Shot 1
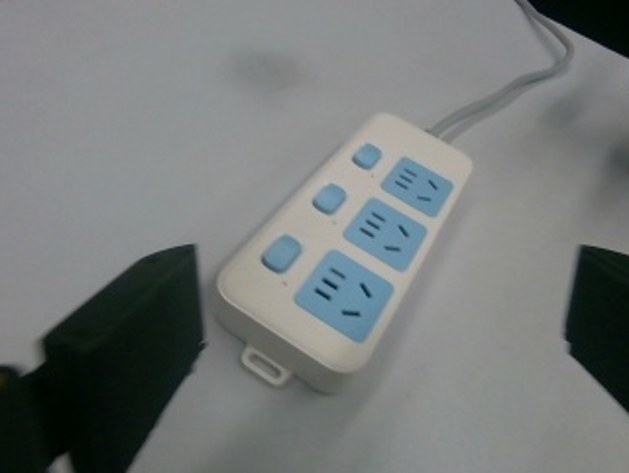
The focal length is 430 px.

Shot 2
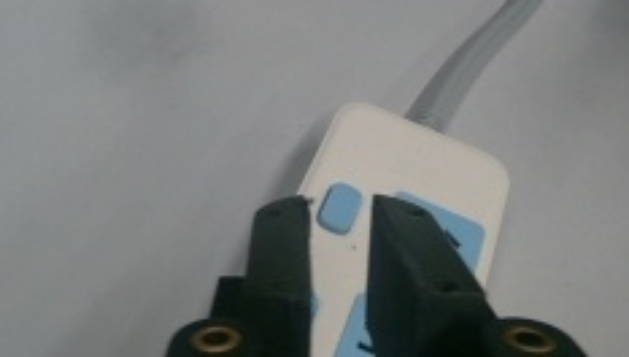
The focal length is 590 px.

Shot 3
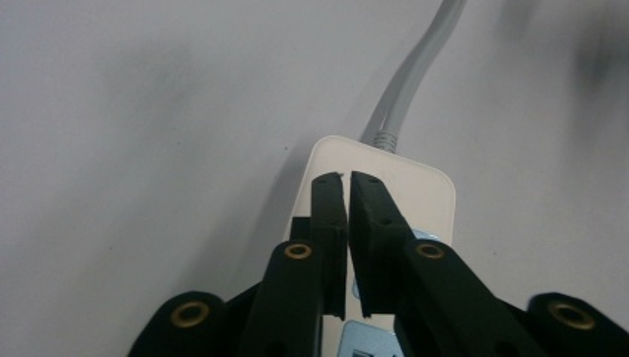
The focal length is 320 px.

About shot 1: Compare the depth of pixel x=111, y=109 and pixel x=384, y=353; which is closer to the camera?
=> pixel x=384, y=353
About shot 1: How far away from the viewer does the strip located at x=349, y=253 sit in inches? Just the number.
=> 7.8
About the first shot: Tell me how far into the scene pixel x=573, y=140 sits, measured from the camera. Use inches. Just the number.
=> 13.5
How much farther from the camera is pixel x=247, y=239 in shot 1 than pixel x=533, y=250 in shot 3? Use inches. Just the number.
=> 2.1
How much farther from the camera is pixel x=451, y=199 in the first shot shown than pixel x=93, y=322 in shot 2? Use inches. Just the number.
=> 1.4
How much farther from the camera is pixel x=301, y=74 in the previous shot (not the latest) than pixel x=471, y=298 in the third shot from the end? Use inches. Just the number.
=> 1.7
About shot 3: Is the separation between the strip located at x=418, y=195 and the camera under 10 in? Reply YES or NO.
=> YES.
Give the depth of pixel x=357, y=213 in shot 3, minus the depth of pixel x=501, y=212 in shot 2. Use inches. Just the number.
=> -4.9
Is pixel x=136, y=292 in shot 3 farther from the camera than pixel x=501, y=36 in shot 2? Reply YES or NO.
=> NO.
